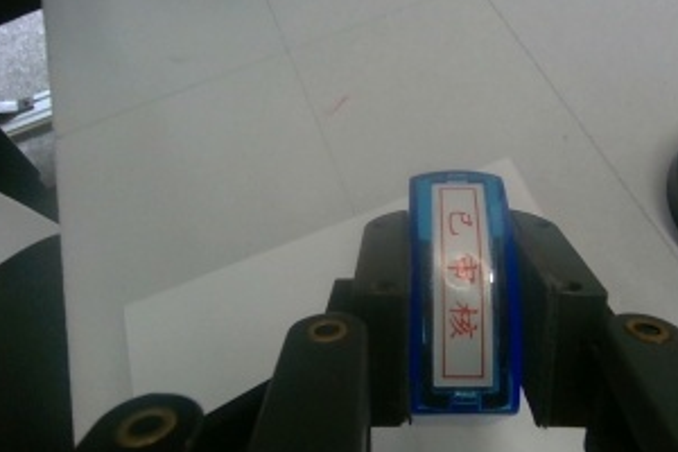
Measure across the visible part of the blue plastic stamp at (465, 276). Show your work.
Real size ≈ 4.7 cm
Endpoints: (465, 172), (465, 412)
Size in pixels = 412 - 172 = 240 px
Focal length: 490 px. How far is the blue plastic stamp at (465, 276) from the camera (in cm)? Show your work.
Depth = focal length × real size / size in pixels = 490 × 4.7 / 240 = 9.6 cm
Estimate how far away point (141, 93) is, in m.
0.215
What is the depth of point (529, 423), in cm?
14.3
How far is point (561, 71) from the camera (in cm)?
19.9
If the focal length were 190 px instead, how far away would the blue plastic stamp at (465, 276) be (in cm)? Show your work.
Depth = focal length × real size / size in pixels = 190 × 4.7 / 240 = 3.7 cm
